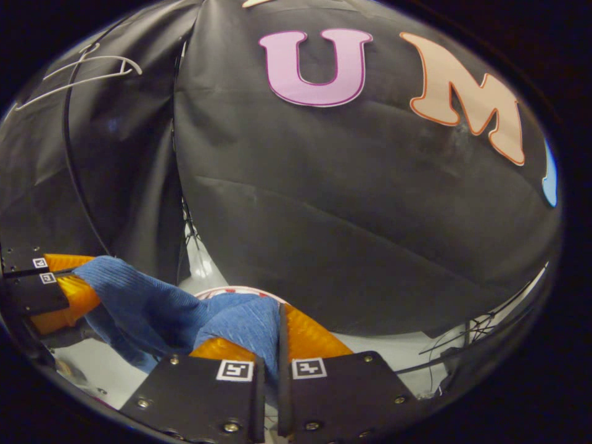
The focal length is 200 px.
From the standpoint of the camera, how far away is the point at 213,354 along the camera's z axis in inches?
2.66

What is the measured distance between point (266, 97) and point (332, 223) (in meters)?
0.303

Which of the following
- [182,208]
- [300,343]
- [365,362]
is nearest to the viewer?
[365,362]

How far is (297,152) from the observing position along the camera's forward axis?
1.103ft

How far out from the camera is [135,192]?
35.3 cm

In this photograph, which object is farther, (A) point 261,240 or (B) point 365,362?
(A) point 261,240

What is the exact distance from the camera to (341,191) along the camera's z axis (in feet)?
1.147

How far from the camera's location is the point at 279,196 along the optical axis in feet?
1.245

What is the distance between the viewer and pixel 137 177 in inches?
13.54

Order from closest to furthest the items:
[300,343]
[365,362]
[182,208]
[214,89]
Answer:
[365,362] < [300,343] < [214,89] < [182,208]

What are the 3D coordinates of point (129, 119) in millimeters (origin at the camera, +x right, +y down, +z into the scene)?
(-353, -266, 260)

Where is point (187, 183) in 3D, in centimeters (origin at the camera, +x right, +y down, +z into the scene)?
(-26.0, -10.9, 41.7)

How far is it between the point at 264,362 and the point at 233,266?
0.457 metres

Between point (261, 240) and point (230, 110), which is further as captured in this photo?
point (261, 240)

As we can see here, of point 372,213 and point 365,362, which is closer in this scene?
point 365,362

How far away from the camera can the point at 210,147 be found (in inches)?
14.49

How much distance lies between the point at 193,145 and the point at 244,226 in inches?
9.60

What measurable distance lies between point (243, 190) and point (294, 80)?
0.273 meters

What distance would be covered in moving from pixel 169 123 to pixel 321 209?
0.422 meters

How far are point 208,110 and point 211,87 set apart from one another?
0.064 m

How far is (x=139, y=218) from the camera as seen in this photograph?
0.377 metres

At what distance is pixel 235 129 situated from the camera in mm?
340

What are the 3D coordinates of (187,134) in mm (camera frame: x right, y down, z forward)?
(-237, -230, 354)
